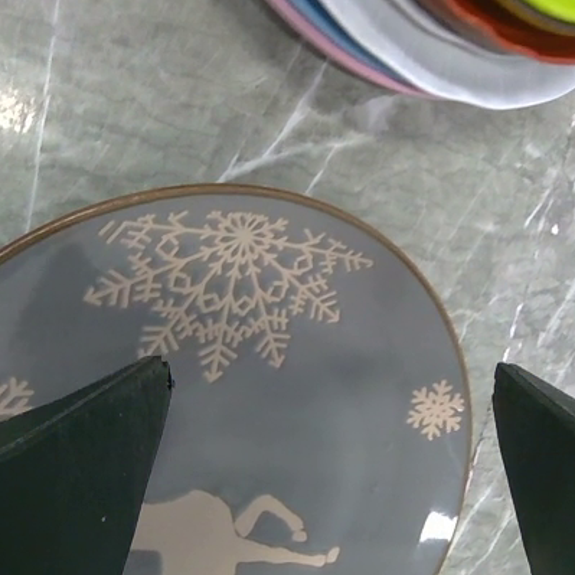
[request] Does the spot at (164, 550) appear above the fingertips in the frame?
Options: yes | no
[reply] no
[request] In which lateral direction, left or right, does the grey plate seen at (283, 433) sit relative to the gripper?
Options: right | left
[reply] left
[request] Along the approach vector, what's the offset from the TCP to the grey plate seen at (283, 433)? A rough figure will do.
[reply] 16 millimetres
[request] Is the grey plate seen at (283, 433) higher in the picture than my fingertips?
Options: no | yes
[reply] no
